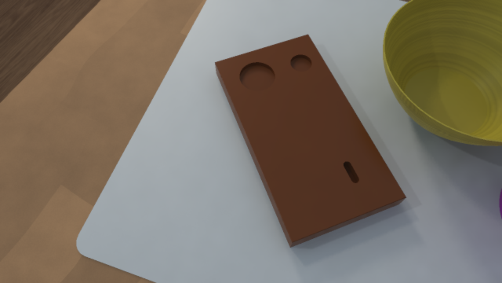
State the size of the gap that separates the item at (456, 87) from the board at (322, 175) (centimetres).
3.2 centimetres.
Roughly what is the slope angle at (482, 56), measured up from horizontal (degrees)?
54 deg.
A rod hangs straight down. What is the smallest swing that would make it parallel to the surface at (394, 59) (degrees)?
34 deg.
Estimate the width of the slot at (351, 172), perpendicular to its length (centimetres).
0.6 centimetres.
